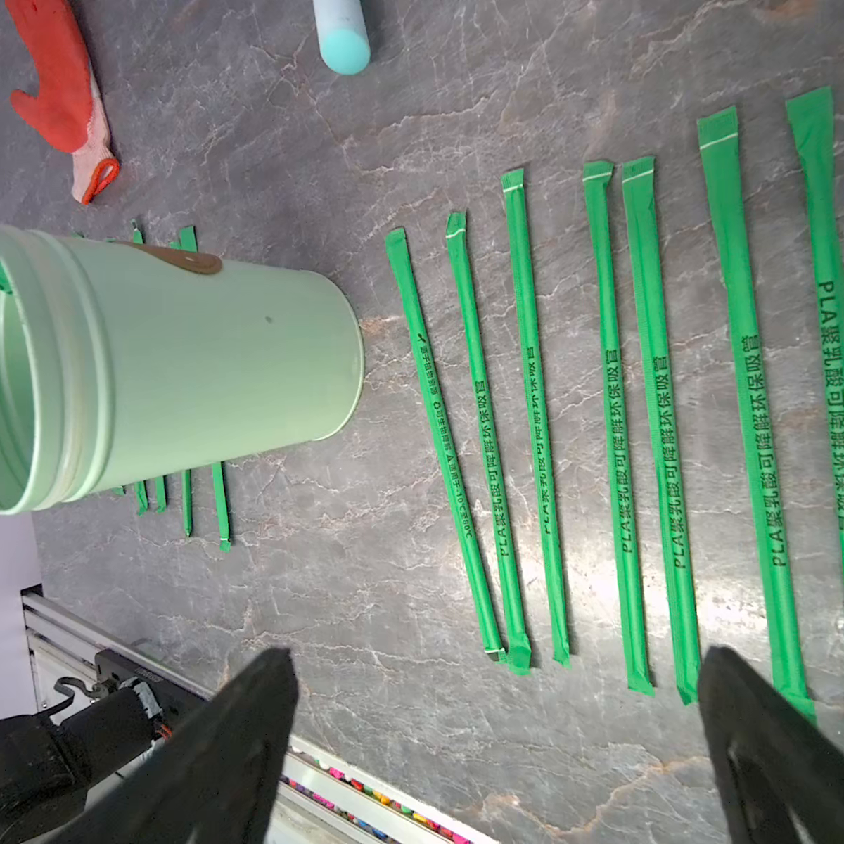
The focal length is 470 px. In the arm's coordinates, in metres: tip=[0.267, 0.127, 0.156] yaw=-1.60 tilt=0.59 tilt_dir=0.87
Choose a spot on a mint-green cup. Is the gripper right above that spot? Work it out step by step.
Mint-green cup: at (130, 371)
Where the gripper would land: (638, 493)
Gap right in the image: about -0.171 m
Gap up in the image: about 0.054 m
Image right, in the arm's axes = (cos(yaw), sin(yaw)) = (cos(-1.60), sin(-1.60)) = (-0.029, -1.000)
Image up, in the arm's axes = (-sin(yaw), cos(yaw)) = (1.000, -0.029)
Move = gap right * image right + gap up * image up = -0.171 * (-0.029, -1.000) + 0.054 * (1.000, -0.029) = (0.059, 0.169) m
Goal = tip + move = (0.267, 0.127) + (0.059, 0.169) = (0.326, 0.296) m
Distance to move = sqrt(0.059^2 + 0.169^2) = 0.179 m
Lined up (within 0.02 m)? 0.179 >= 0.02, so no
